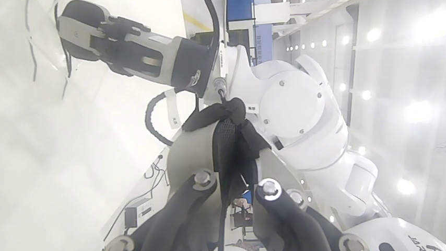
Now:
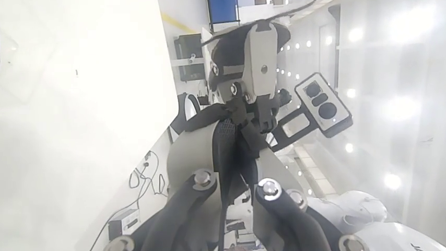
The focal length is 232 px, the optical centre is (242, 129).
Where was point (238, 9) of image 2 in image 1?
[254, 6]
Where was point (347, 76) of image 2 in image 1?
[363, 77]
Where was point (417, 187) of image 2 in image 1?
[431, 193]
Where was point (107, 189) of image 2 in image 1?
[136, 170]
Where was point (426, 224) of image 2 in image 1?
[439, 231]
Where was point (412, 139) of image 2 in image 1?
[429, 144]
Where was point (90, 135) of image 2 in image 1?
[124, 122]
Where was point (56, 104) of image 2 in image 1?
[100, 94]
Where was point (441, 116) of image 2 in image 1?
out of view
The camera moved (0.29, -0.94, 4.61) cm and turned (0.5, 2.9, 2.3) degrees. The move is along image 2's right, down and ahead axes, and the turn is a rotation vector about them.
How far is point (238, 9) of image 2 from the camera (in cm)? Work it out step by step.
Same point in image 1: (254, 6)
Lens distortion: small
With the camera's turn undone = (254, 6) rotated by (-0.5, -2.9, -2.3) degrees = (237, 9)
Shift in x = 237 - 238 = -1 px, too small to triangulate
Depth ≈ 610.7 cm
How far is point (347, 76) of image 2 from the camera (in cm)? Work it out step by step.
Same point in image 1: (363, 77)
Lens distortion: small
With the camera's turn undone = (363, 77) rotated by (-0.5, -2.9, -2.3) degrees = (346, 76)
Shift in x = 346 - 347 = -1 px, too small to triangulate
Depth ≈ 577.9 cm
